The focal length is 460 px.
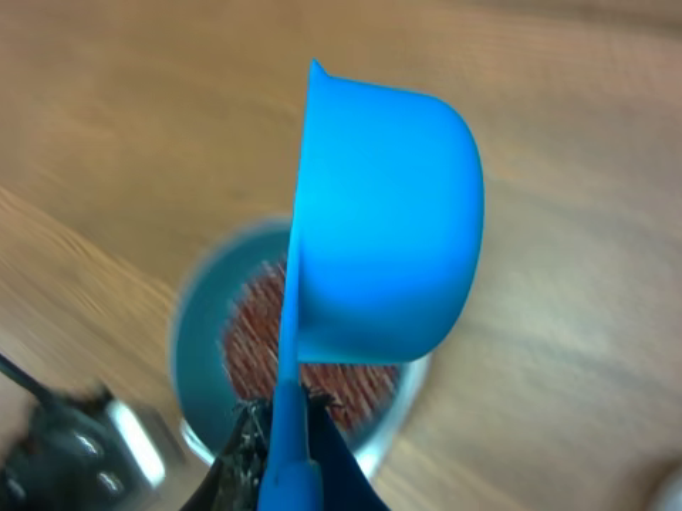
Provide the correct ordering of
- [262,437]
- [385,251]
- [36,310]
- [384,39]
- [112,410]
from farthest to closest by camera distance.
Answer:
[36,310]
[384,39]
[112,410]
[385,251]
[262,437]

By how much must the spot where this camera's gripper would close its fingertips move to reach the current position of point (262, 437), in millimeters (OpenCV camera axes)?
(-3, -5, -22)

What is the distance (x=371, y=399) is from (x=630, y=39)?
1.153 feet

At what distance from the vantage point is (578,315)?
0.35 meters

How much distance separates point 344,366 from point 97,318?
289 millimetres

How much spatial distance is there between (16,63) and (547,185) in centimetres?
68.5

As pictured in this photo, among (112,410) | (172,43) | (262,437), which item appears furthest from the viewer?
(172,43)

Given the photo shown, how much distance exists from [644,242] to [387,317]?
1.023ft

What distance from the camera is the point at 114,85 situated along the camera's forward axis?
0.53m

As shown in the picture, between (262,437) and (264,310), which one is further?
(264,310)

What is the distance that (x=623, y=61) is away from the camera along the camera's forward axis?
1.268 feet

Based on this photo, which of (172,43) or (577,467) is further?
(172,43)

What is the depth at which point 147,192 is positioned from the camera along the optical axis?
1.582 feet

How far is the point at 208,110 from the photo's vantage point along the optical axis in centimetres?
48.6

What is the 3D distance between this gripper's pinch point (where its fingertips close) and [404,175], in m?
0.07

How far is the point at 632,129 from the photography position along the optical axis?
1.223 ft

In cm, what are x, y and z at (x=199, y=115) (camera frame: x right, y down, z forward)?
(-15.4, -15.2, 48.7)

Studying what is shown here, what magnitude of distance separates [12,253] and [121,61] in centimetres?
26.8

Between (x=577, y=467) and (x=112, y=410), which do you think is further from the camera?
(x=577, y=467)

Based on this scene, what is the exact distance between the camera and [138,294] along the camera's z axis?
455 mm

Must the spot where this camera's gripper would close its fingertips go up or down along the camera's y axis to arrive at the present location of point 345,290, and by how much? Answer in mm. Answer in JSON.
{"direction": "up", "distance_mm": 26}

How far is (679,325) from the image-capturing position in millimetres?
336

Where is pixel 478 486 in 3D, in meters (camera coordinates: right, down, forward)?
(0.098, 0.167, 0.343)

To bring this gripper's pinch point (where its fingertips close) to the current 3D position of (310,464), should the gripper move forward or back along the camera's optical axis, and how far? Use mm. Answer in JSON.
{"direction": "back", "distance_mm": 31}

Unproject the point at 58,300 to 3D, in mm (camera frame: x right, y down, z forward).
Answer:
(-312, 50, 481)

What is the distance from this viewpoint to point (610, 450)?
1.079 ft

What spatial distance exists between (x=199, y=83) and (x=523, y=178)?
1.143ft
